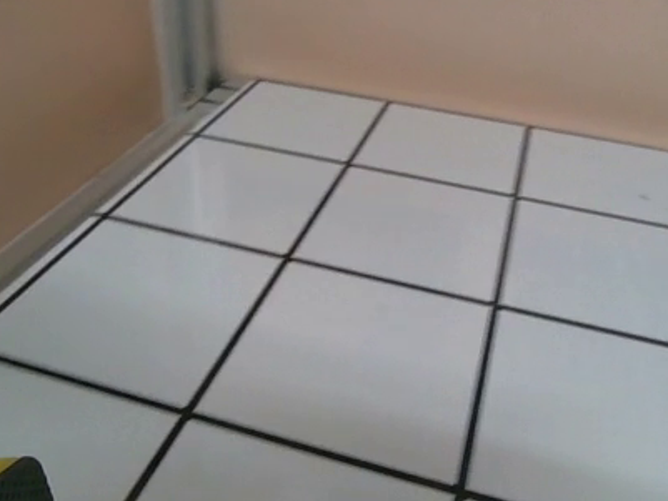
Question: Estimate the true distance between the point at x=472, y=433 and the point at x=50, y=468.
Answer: Approximately 5.6 inches

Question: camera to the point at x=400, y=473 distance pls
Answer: Approximately 8.7 inches

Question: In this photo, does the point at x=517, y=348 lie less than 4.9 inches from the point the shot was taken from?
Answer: No

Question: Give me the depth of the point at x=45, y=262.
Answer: Approximately 12.1 inches

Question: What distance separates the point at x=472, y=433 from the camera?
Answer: Approximately 9.2 inches

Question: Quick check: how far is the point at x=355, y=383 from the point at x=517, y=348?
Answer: Approximately 2.8 inches

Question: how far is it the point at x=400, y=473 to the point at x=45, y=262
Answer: Approximately 7.5 inches

